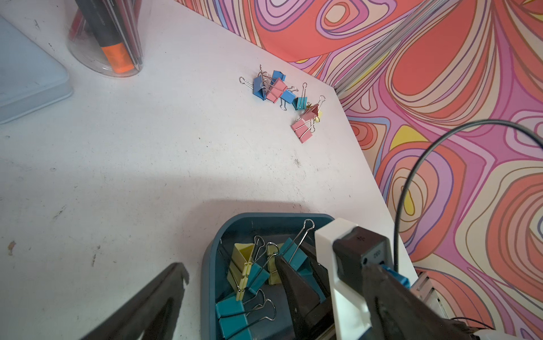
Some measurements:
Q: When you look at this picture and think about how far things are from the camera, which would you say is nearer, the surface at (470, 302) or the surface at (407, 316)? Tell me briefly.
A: Should be the surface at (407, 316).
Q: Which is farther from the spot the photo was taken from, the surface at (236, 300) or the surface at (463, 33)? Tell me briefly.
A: The surface at (463, 33) is farther.
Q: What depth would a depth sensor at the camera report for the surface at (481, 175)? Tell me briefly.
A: Somewhere near 521 mm.
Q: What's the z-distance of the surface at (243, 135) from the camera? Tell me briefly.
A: About 380 mm.
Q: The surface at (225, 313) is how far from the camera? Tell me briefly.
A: It's about 213 mm away.
